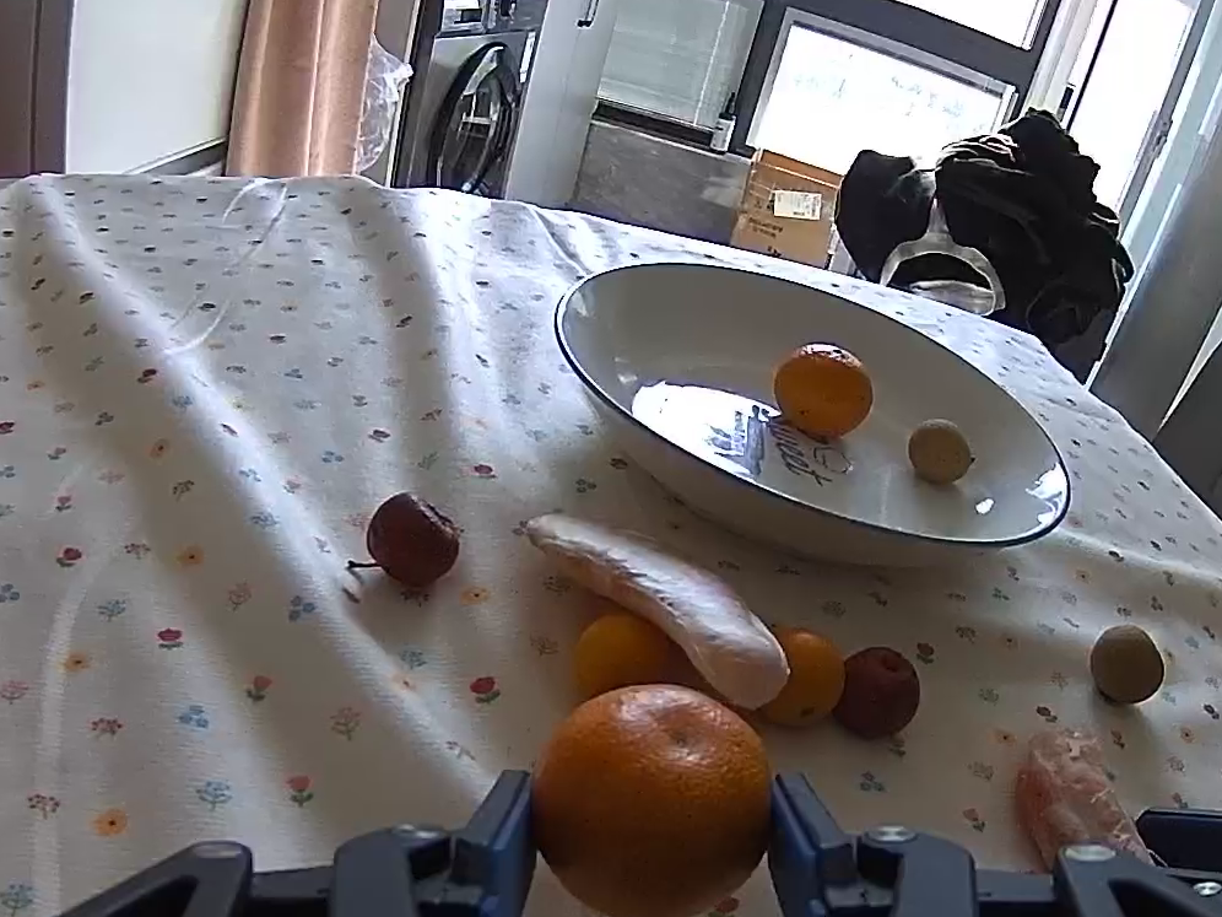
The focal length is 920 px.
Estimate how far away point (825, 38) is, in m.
2.472
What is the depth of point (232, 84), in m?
1.007
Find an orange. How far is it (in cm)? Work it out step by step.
Pixel: (650, 786)
Endpoints: (531, 803), (768, 803)
Size in pixels = 768 - 531 = 237 px
Real size ~ 3.6 cm
Depth = focal length * real size / size in pixels = 920 * 3.6 / 237 = 14.0 cm
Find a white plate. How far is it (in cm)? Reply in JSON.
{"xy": [677, 348], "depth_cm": 38.2}
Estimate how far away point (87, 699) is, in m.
0.188
